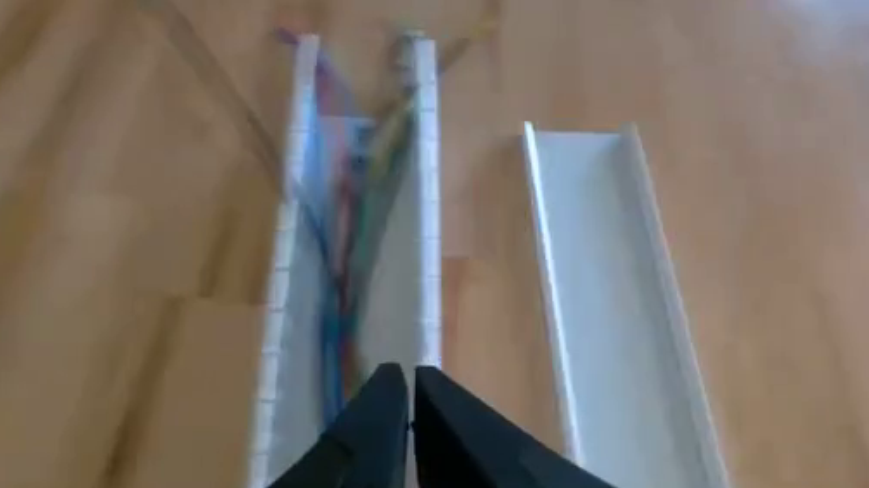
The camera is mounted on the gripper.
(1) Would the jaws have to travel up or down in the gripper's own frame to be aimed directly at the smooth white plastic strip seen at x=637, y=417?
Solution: For pointing at the smooth white plastic strip seen at x=637, y=417, the required vertical shift in the gripper's frame is down.
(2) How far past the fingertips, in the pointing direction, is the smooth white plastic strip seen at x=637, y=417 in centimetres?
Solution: About 8.0 centimetres, forward only.
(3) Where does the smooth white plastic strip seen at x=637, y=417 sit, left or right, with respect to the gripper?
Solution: It's right for the smooth white plastic strip seen at x=637, y=417.
